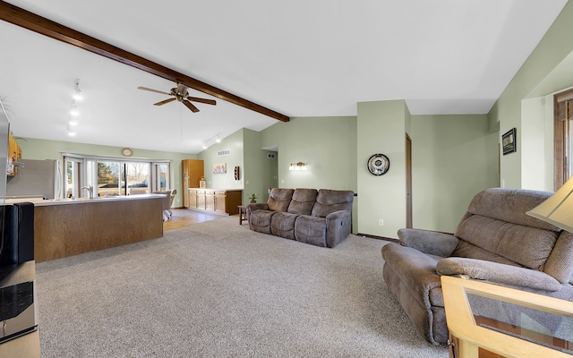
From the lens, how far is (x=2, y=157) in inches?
59.4

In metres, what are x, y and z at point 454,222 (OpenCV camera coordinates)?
(3.47, 0.90, 4.35)

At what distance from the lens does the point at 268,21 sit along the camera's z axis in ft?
7.29

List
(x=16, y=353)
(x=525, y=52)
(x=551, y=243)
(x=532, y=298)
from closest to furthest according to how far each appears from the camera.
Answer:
(x=16, y=353)
(x=532, y=298)
(x=551, y=243)
(x=525, y=52)

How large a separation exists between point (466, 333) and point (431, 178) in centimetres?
438

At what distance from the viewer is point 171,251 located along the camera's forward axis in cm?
343

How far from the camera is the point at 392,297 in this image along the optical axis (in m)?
2.08

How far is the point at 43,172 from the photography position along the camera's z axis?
477cm

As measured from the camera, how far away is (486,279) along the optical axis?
50.9 inches

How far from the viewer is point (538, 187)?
2.48 meters

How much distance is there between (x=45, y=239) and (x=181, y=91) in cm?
298

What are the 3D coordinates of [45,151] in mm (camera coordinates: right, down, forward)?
(-6525, -738, 5680)

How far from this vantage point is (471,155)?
4207 mm

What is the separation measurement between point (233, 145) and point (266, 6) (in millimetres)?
5439

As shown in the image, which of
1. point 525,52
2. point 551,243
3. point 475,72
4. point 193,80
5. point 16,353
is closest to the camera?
point 16,353

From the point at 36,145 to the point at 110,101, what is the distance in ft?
10.6

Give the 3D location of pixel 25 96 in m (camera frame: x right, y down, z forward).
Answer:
(-4.74, -1.51, 3.82)

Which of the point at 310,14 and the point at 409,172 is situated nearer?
the point at 310,14

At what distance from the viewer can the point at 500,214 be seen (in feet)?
5.89

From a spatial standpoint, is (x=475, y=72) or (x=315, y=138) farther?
(x=315, y=138)

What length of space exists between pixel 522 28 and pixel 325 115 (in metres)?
3.71

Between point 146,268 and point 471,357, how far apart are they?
327 centimetres

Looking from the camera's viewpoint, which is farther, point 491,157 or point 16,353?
point 491,157
